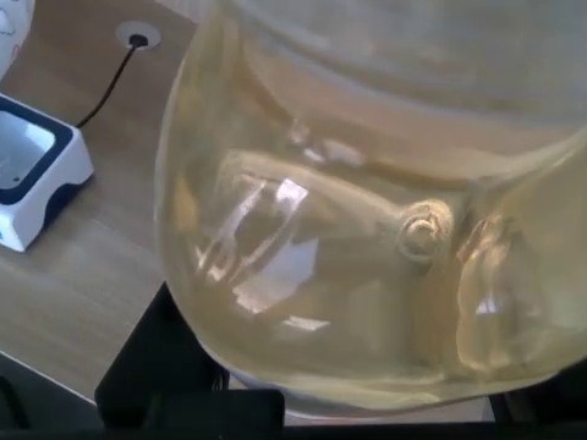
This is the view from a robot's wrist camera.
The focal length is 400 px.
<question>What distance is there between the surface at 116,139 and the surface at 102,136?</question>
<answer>It comes to 16 mm.</answer>
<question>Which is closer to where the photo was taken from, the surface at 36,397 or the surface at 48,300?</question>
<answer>The surface at 48,300 is closer to the camera.</answer>
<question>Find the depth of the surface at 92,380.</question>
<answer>Around 337 mm.</answer>
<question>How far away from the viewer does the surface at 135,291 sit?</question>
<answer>The camera is 383 mm from the surface at 135,291.</answer>
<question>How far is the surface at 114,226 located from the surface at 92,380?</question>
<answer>About 148 mm apart.</answer>
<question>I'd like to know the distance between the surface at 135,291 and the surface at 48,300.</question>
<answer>Around 71 mm, point to point.</answer>
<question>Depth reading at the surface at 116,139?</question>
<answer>The camera is 468 mm from the surface at 116,139.</answer>
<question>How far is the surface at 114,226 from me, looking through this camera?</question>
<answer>Roughly 412 mm.</answer>
